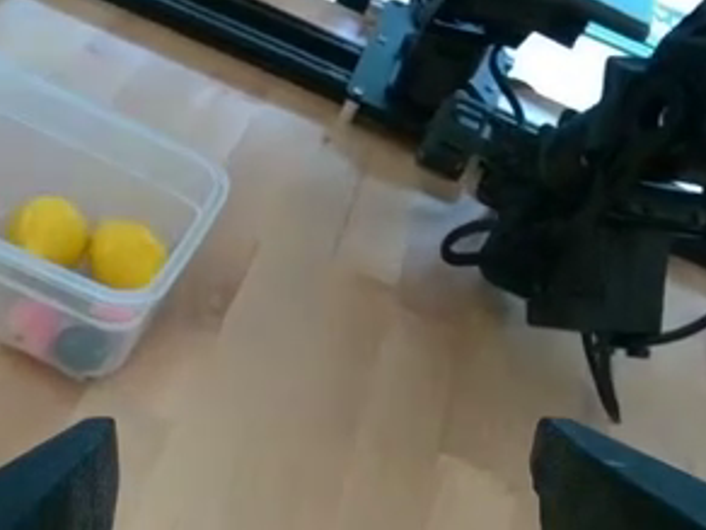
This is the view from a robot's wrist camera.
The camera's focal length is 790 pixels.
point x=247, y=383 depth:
0.422 m
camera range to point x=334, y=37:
0.704 m
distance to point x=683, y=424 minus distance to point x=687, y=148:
0.148 m
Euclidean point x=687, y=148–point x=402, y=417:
0.197 m
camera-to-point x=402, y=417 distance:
0.451 m
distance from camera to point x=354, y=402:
0.443 m
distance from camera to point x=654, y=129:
0.418 m
